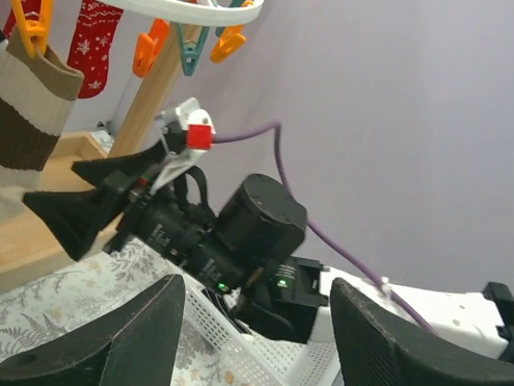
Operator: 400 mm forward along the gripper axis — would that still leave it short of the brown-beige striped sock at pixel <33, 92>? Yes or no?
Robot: No
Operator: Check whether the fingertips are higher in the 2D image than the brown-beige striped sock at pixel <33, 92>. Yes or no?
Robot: No
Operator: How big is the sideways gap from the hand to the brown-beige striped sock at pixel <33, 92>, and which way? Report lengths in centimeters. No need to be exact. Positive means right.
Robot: -19
